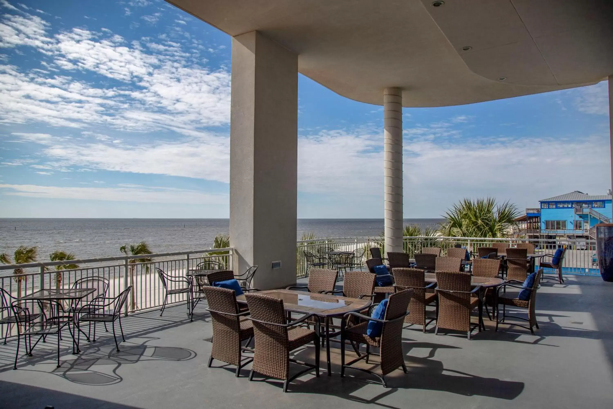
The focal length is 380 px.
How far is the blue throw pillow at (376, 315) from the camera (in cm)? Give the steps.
Endpoints: (382, 300), (373, 338)
Physical size ≈ 36.0 cm
Apparent size = √((382 - 373)² + (338 - 300)²) = 39 px
Distance from the camera = focal length · physical size / apparent size = 380 · 36.0 / 39 = 350.8 cm
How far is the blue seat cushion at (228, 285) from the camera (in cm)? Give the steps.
Endpoints: (214, 281), (242, 294)
Physical size ≈ 38.0 cm
Apparent size = √((242 - 214)² + (294 - 281)²) = 31 px
Distance from the camera = focal length · physical size / apparent size = 380 · 38.0 / 31 = 465.8 cm
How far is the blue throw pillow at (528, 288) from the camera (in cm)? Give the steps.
Endpoints: (531, 273), (523, 300)
Physical size ≈ 38.6 cm
Apparent size = √((531 - 523)² + (300 - 273)²) = 28 px
Distance from the camera = focal length · physical size / apparent size = 380 · 38.6 / 28 = 523.9 cm
